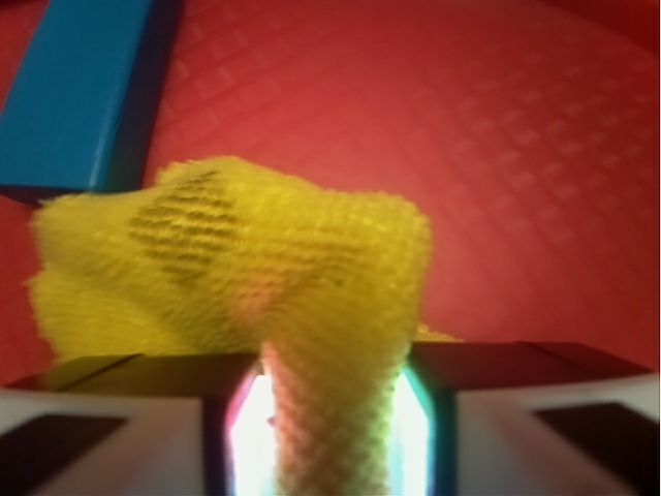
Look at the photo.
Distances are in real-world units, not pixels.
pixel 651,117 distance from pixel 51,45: 6.8 in
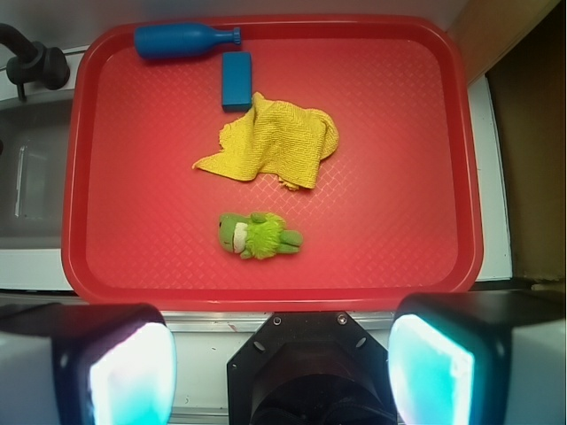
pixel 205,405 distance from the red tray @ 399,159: 12.8 in
